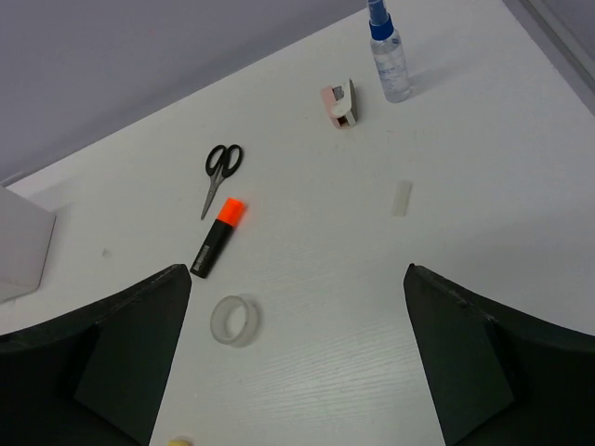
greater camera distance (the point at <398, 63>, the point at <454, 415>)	point at <398, 63>
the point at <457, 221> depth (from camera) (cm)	35.0
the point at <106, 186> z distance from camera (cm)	61.3
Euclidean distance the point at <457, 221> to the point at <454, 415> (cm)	27.8
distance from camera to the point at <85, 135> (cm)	72.2
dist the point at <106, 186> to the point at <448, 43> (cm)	55.7
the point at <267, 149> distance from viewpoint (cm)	49.5
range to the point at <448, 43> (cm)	44.8
